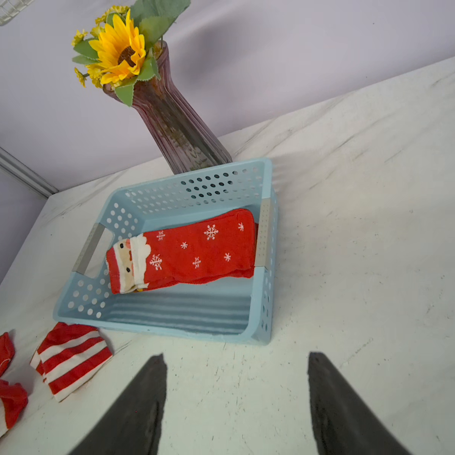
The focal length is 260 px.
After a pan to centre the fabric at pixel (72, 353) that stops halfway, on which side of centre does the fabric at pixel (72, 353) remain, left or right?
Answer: left
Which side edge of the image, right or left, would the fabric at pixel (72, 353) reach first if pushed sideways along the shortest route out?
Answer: left
